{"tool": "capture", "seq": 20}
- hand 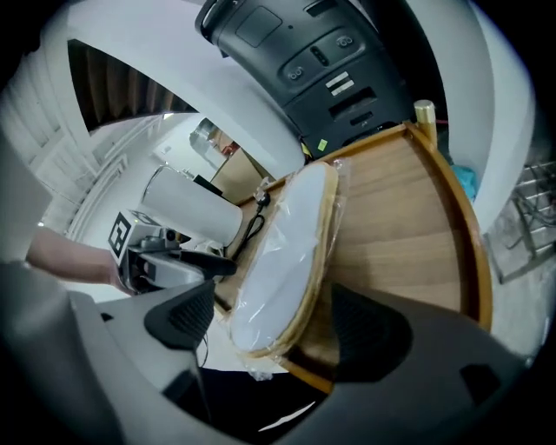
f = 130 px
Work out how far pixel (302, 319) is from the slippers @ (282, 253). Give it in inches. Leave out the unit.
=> 2.7
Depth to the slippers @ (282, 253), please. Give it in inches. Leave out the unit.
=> 5.6
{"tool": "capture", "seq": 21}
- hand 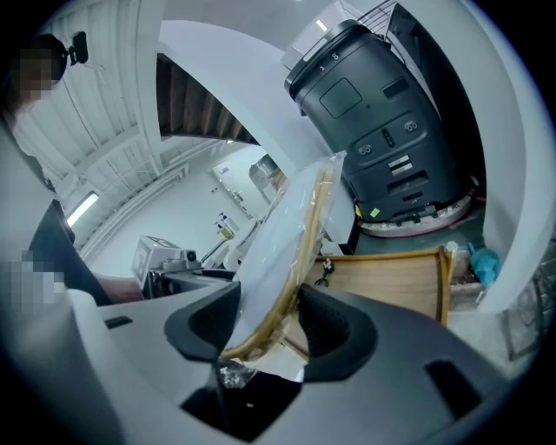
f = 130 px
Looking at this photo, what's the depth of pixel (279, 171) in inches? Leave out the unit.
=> 51.6
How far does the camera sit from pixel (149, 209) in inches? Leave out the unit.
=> 92.6
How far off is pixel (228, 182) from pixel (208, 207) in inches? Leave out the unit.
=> 34.0
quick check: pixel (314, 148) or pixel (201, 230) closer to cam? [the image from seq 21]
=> pixel (314, 148)
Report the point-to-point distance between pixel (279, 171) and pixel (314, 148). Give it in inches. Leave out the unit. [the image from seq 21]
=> 22.3
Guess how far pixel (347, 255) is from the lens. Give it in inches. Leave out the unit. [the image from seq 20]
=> 4.8
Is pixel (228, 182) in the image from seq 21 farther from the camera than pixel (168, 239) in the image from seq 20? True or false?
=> true
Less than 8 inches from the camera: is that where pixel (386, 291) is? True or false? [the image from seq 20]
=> true
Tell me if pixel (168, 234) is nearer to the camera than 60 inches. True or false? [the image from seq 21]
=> false
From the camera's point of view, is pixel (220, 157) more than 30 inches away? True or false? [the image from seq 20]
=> true
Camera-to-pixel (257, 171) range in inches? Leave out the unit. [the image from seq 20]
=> 26.5
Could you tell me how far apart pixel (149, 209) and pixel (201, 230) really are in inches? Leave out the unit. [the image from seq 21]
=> 52.3
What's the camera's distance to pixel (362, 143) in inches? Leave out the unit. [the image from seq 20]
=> 6.1
